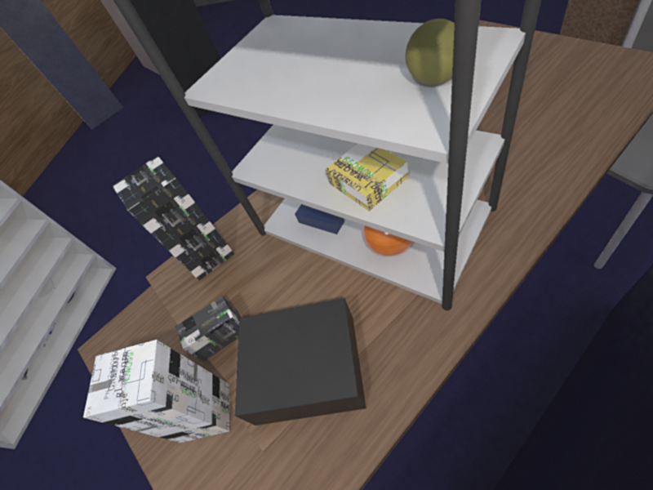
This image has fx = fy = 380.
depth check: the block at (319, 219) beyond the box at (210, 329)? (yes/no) yes
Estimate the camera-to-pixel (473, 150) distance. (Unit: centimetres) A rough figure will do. Estimated at 52cm.
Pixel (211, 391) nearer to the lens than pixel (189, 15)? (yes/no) yes
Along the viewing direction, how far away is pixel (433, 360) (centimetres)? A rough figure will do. It's 53cm away.
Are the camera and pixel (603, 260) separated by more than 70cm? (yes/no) yes
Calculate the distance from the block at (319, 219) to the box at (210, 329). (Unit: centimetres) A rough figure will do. Looks like 25cm.
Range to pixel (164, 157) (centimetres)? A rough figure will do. 254cm from the camera.
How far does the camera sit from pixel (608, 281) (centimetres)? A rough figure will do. Approximately 143cm.
